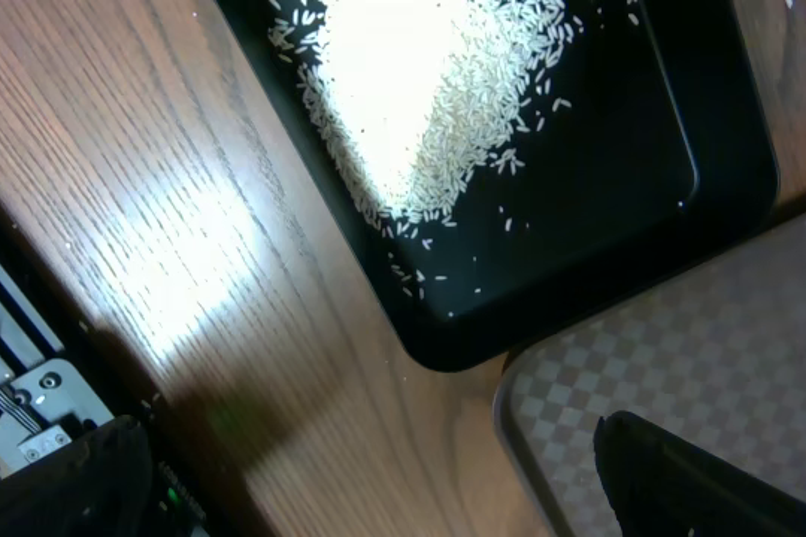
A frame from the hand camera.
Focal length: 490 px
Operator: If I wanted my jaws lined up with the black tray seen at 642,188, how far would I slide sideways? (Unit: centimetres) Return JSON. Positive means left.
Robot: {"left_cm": -14.3}
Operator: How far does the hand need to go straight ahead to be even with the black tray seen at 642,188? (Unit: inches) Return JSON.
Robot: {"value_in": 6.9}
